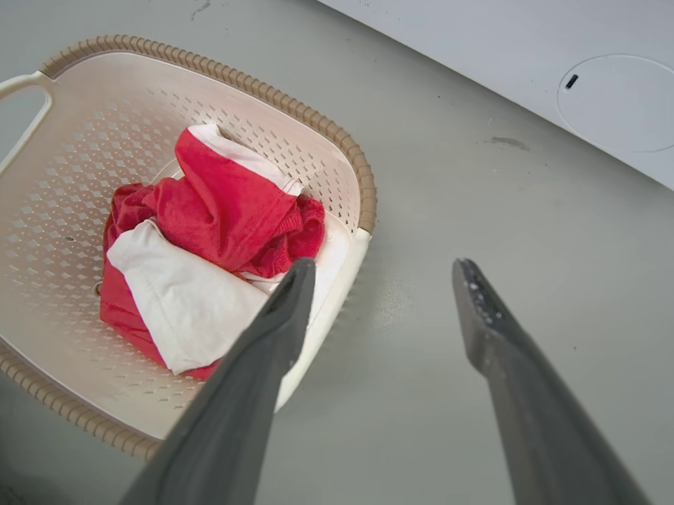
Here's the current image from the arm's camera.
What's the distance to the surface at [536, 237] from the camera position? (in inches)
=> 14.0 inches
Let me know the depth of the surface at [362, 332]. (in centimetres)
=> 35.7 centimetres
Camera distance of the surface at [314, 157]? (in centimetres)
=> 29.4 centimetres
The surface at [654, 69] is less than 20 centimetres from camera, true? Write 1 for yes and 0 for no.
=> 0
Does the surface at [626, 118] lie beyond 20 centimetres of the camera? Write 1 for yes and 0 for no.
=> 1
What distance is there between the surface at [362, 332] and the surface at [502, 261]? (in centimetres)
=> 16.7 centimetres
